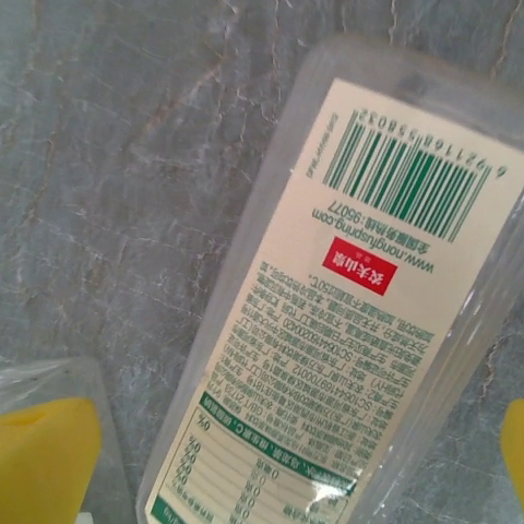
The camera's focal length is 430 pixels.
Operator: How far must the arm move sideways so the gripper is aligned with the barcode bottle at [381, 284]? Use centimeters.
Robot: 1.4 centimeters right
